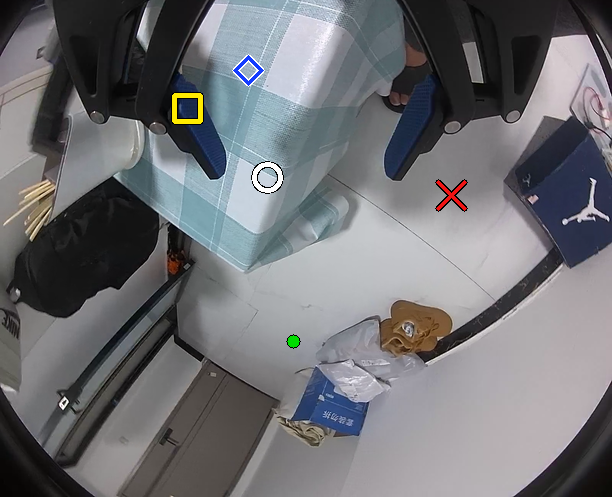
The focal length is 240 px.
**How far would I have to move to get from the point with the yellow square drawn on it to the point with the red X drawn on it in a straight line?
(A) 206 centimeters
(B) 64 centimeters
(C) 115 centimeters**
B

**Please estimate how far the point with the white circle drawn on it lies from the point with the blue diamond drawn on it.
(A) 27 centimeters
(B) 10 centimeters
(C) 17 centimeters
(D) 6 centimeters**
B

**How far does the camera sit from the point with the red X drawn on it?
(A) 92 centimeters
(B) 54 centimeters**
B

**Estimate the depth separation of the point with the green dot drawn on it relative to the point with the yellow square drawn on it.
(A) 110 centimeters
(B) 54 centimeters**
A

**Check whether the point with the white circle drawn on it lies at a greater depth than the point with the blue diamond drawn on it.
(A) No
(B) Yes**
B

